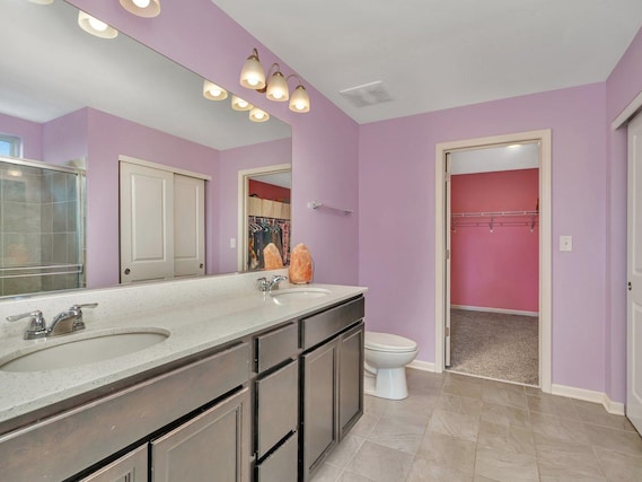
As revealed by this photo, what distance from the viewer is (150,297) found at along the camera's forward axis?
1.37m

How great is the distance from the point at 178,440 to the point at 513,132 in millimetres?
3016

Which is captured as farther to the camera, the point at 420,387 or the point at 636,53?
the point at 420,387

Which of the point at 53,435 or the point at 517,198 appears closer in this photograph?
the point at 53,435

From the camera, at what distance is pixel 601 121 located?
2356 mm

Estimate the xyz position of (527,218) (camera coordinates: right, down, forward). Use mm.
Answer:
(3178, -346, 4917)

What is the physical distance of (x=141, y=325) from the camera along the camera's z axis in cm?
111

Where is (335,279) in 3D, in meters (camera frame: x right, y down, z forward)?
(0.13, 0.34, 2.83)

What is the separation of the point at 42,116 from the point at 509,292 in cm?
569

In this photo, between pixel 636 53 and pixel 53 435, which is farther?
pixel 636 53

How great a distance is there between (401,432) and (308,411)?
2.83 feet

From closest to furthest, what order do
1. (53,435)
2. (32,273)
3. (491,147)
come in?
(53,435) → (32,273) → (491,147)

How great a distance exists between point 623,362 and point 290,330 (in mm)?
2338

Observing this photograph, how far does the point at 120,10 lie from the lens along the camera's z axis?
1.29 meters

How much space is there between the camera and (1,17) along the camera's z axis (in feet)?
3.28

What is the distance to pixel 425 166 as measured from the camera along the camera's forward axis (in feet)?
9.76

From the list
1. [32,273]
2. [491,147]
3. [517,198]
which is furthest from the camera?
[517,198]

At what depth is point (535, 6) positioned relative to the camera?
1.65 m

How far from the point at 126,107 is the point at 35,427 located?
1.18 meters

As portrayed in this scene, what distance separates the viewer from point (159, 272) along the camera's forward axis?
1443mm

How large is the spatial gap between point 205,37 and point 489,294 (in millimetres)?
5208

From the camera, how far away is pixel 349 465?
169 centimetres

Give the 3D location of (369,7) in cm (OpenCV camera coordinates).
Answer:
(26, -122, 169)
